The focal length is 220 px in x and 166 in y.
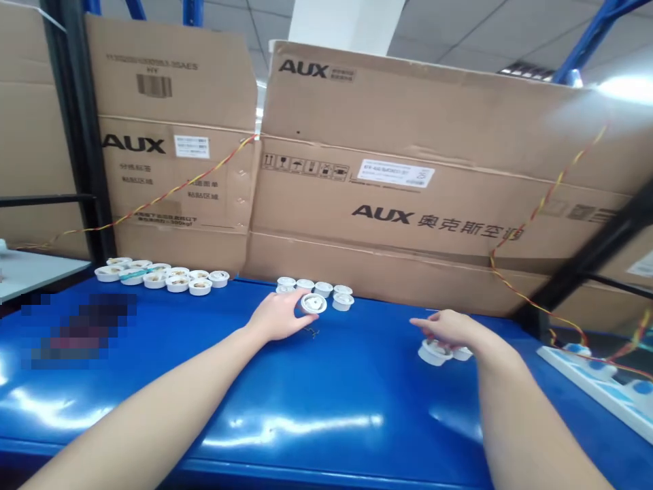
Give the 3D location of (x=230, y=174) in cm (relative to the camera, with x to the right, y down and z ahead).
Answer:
(-20.5, -19.7, 43.1)

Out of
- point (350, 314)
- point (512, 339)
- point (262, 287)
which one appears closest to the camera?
point (350, 314)

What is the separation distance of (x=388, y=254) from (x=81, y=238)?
74.4 centimetres

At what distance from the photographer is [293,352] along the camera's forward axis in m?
0.355

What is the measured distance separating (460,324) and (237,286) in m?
0.476

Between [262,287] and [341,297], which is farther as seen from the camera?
[262,287]

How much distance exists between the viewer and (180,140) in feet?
1.263

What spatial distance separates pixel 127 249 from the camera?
488mm

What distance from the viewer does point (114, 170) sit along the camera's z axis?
0.394 meters

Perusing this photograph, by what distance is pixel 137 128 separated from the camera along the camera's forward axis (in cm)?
36.5

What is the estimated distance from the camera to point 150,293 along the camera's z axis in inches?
16.68

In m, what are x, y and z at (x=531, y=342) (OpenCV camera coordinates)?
(0.522, 0.336, 0.653)

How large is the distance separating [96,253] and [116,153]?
31.5cm

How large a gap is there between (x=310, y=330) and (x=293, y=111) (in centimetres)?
56.6

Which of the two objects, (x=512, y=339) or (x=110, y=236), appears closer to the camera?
(x=110, y=236)

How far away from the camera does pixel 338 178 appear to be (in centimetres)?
46.4

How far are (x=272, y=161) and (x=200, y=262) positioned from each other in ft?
1.199

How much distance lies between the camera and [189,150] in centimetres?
39.5

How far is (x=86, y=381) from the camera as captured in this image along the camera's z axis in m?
0.242

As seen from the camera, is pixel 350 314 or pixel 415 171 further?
pixel 350 314

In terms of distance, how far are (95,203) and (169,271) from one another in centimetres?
25.3

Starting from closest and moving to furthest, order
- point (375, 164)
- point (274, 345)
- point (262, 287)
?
1. point (274, 345)
2. point (375, 164)
3. point (262, 287)

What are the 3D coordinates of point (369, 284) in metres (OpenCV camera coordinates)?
(0.108, 0.139, 0.593)
